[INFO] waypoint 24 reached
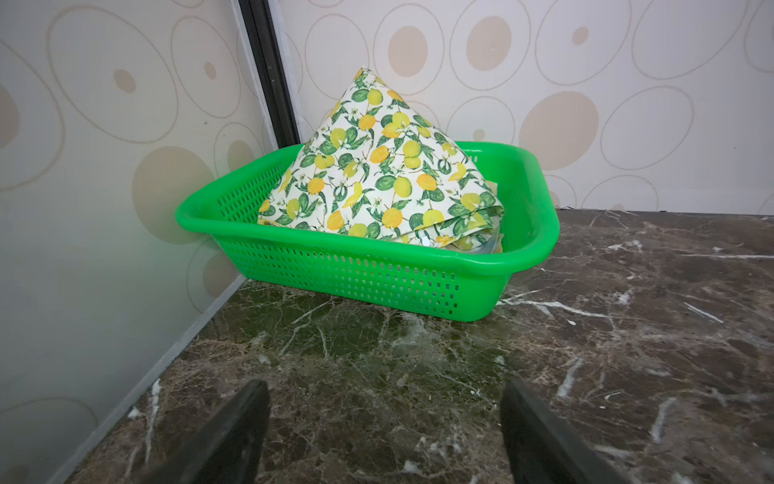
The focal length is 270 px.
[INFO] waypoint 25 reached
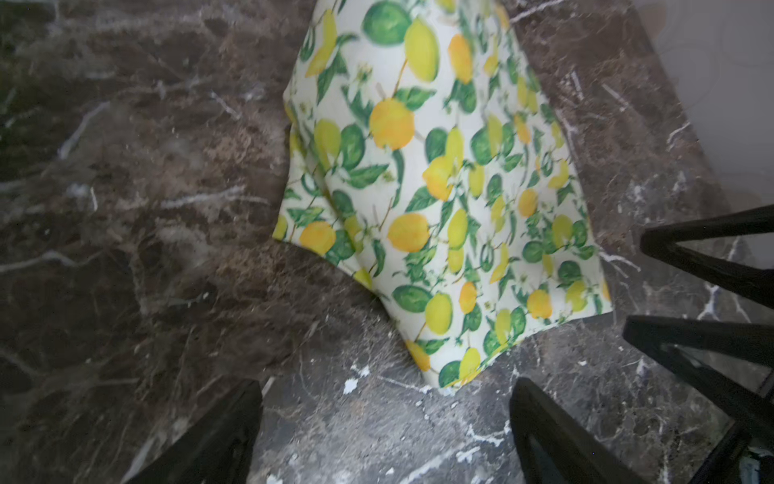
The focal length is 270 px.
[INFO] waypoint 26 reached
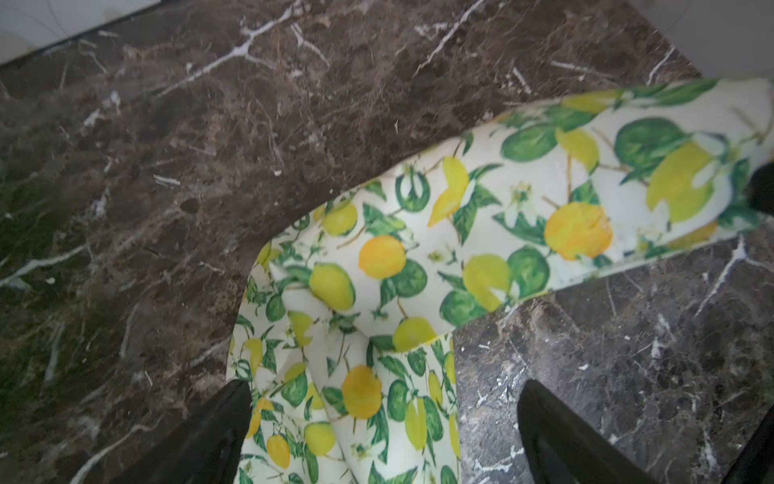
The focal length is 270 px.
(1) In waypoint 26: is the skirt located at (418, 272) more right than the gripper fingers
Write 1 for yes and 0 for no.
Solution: 1
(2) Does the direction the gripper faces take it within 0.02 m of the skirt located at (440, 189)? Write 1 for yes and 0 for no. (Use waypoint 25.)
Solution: 0
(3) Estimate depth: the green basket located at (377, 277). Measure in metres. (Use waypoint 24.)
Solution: 0.240 m.
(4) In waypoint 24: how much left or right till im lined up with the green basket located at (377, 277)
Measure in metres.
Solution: Estimate: 0.003 m to the left.
